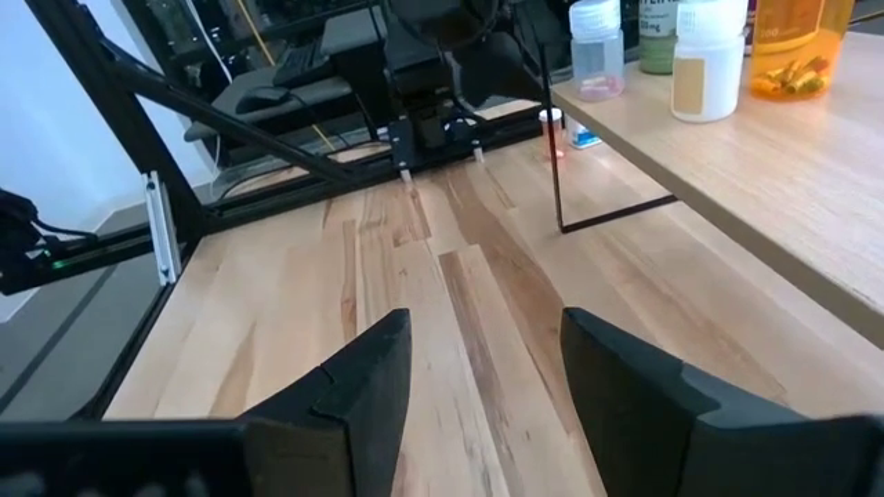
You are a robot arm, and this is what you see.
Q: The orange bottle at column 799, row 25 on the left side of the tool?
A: No
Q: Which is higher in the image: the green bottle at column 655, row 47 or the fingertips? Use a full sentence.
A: The green bottle at column 655, row 47 is higher in the image.
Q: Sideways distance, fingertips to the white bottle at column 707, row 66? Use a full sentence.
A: The off-center distance of the white bottle at column 707, row 66 from the gripper centerline is 126 millimeters to the right.
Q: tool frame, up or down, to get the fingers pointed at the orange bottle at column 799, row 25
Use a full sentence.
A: To aim directly at the orange bottle at column 799, row 25, the end effector must shift, in its own frame, up.
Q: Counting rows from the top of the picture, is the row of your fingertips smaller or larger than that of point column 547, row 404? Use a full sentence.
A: The row number is smaller for the fingertips.
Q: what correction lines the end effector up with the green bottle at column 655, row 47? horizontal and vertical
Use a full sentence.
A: The alignment correction needed for the green bottle at column 655, row 47 in the gripper's own frame is 131 millimeters to the right and 80 millimeters up.
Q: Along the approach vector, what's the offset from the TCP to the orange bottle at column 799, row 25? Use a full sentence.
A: The gripper's remaining advance to be level with the orange bottle at column 799, row 25 is 166 millimeters.
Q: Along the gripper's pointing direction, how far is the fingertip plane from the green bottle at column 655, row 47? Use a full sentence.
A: Ignoring sideways offset, the green bottle at column 655, row 47 is ahead of the fingertips along the gripper's axis by 243 millimeters.
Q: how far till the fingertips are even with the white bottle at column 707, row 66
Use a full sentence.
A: The along-axis distance from the fingertips to the white bottle at column 707, row 66 works out to 162 millimeters.
